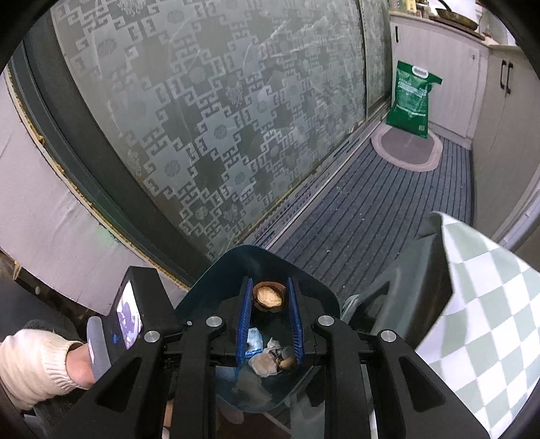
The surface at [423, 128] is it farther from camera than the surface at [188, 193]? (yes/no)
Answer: Yes.
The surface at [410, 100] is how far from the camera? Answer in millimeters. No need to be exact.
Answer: 772
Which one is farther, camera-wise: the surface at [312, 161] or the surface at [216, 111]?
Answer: surface at [312, 161]
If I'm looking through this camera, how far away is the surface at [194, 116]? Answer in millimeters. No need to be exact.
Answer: 286
